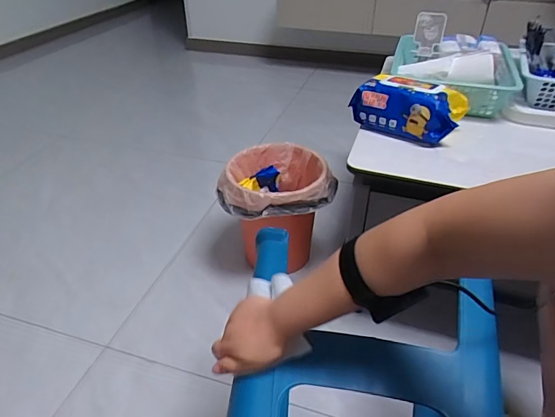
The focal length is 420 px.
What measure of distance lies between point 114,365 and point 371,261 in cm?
68.5

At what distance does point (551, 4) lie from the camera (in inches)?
70.83

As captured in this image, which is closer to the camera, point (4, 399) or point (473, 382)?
point (473, 382)

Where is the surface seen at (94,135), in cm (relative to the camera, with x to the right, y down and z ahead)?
(-82.2, -32.8, 189.0)

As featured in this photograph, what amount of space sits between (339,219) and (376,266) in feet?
2.627

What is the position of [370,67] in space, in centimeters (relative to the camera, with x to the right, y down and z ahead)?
(53.4, -81.2, 242.1)

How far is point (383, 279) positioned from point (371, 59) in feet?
7.235

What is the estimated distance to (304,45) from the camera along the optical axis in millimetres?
2415

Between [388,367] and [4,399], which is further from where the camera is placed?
[4,399]

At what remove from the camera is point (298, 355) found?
1.677 ft

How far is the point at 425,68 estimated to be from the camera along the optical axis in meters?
0.869

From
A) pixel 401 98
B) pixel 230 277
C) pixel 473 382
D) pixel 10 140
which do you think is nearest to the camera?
pixel 473 382

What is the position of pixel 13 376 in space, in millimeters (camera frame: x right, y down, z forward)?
(-541, 344, 864)

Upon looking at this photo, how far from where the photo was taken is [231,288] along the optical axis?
100.7 cm

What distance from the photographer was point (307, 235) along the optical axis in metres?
1.053

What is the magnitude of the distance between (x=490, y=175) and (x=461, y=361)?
0.528 meters

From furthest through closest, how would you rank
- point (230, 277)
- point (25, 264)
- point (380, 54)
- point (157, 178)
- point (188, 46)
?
point (188, 46)
point (380, 54)
point (157, 178)
point (25, 264)
point (230, 277)

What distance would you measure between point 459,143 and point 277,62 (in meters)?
1.830

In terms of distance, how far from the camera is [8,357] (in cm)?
89.4

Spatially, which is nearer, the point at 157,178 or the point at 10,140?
the point at 157,178

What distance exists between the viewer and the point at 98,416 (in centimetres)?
77.9

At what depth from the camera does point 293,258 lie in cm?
107.3

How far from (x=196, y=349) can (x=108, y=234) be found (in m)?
0.594
